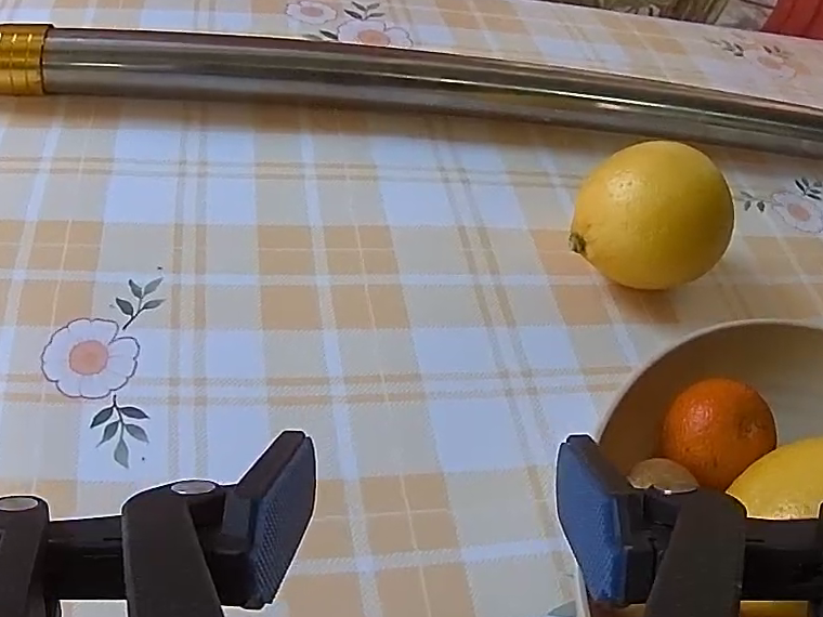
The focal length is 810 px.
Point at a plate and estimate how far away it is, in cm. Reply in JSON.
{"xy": [750, 335], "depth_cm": 26.4}
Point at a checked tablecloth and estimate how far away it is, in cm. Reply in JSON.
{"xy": [12, 285], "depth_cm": 24.6}
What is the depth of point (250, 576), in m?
0.091
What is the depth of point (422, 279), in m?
0.289
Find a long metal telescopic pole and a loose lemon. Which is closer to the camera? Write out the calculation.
Long metal telescopic pole: at (446, 79), depth ≈ 34.3 cm
Loose lemon: at (651, 214), depth ≈ 27.7 cm
Depths: 27.7 < 34.3
Answer: loose lemon
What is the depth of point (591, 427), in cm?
25.7
